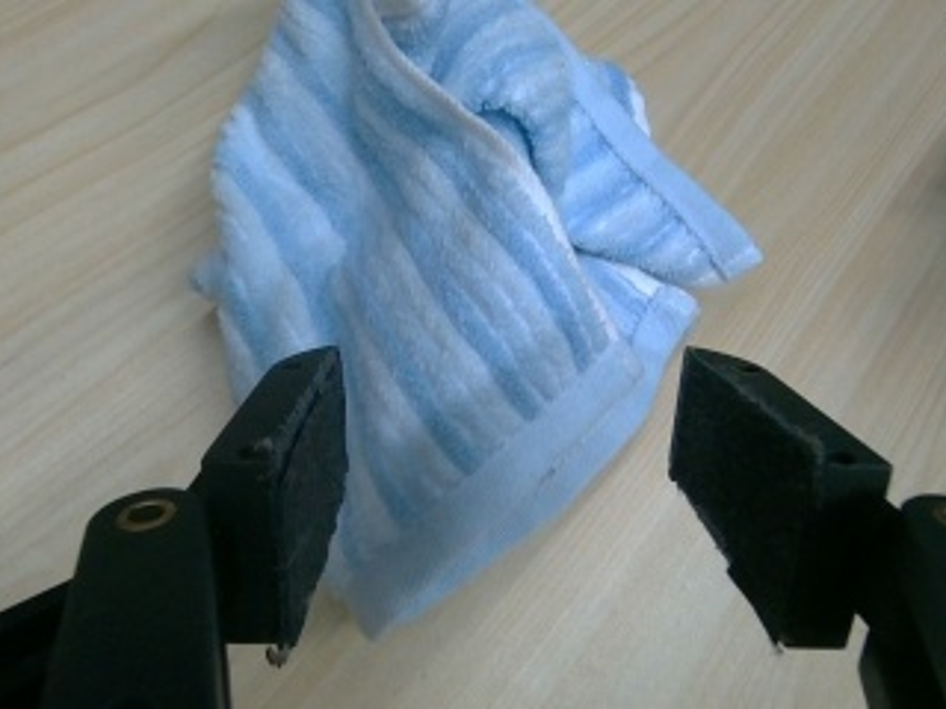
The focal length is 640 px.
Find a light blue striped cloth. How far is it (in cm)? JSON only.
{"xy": [471, 234], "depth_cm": 14.9}
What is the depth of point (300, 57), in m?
0.190
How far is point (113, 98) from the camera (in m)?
0.213
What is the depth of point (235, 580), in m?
0.072
